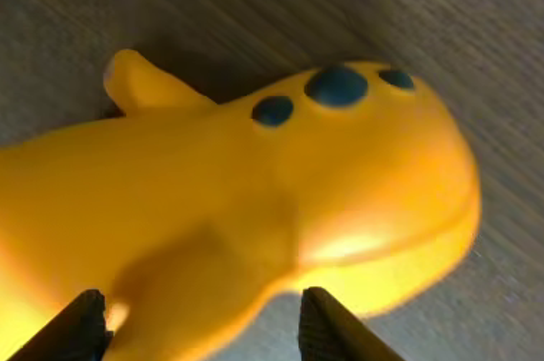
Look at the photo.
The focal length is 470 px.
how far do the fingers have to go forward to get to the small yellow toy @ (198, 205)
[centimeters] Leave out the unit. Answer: 2.3
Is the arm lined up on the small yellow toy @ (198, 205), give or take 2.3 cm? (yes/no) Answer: Yes
